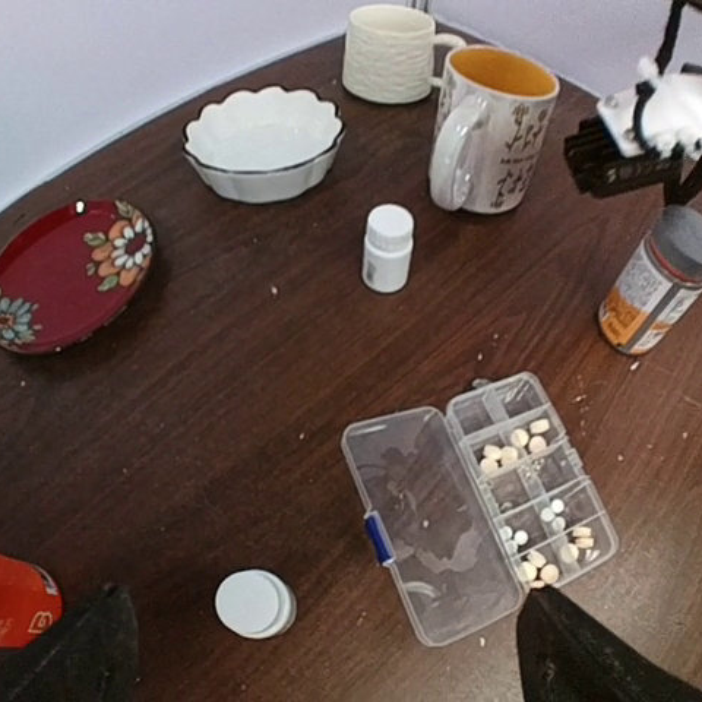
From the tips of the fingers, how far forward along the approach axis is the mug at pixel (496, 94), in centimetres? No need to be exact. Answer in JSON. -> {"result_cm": 27}
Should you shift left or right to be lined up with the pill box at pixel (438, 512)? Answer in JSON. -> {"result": "right"}
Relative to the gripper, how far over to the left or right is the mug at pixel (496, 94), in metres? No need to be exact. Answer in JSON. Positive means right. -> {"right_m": 0.11}
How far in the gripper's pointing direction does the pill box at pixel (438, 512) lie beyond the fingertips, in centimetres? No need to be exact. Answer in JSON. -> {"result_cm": 15}
